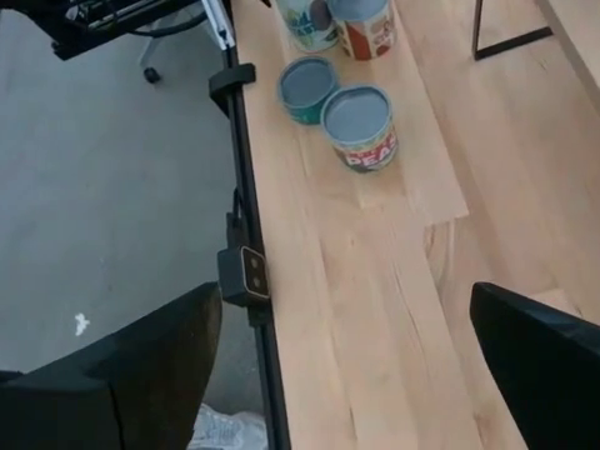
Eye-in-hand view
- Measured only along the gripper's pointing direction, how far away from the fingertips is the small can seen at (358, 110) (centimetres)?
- 28.3 centimetres or so.
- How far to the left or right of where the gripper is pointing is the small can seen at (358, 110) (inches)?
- Maybe 1.1 inches to the right.
